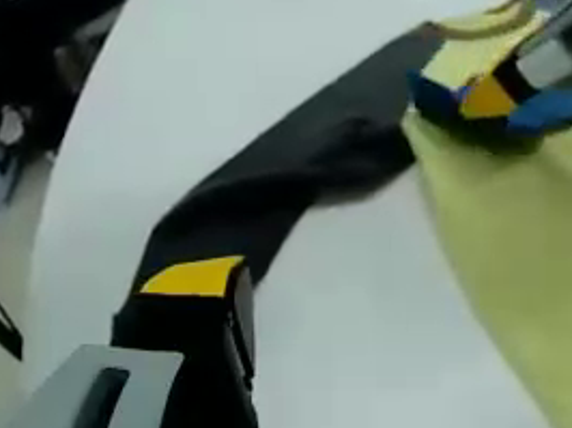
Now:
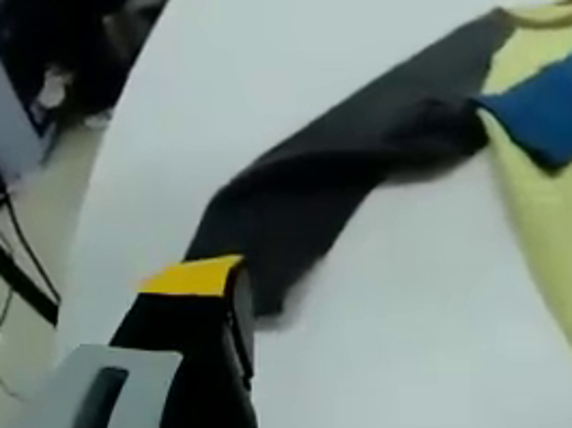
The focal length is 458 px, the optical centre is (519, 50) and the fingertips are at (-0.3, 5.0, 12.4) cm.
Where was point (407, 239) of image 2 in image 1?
[340, 261]
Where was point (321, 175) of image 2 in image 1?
[255, 199]
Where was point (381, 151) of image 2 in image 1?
[309, 174]
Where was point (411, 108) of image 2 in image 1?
[337, 128]
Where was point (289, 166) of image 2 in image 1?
[226, 191]
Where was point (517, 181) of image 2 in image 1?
[446, 197]
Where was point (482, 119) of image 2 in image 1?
[409, 135]
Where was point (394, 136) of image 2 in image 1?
[321, 158]
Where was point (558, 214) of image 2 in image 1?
[488, 227]
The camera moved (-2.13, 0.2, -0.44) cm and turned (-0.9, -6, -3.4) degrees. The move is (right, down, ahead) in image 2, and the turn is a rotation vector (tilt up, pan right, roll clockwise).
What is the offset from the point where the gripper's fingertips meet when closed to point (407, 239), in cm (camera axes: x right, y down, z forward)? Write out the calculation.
Match in image 1: (340, 261)
Lens distortion: too large to triangulate
Depth by eye ≈ 25.6 cm
Right of the camera ≈ -6.8 cm
Down from the camera ≈ 11.5 cm
From the fingertips = (right, down, depth) − fingertips = (-6.8, 11.5, 25.6) − (-0.3, 5.0, 12.4) = (-6.5, 6.5, 13.2) cm
Would closing now pinch that exact spot? no
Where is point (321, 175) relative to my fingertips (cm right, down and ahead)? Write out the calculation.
Match in image 1: (255, 199)
Lens distortion: too large to triangulate
Depth by eye ≈ 28.3 cm
Right of the camera ≈ -13.5 cm
Down from the camera ≈ 8.5 cm
From the fingertips = (right, down, depth) − fingertips = (-13.5, 8.5, 28.3) − (-0.3, 5.0, 12.4) = (-13.2, 3.5, 15.9) cm
Would closing now pinch that exact spot? no
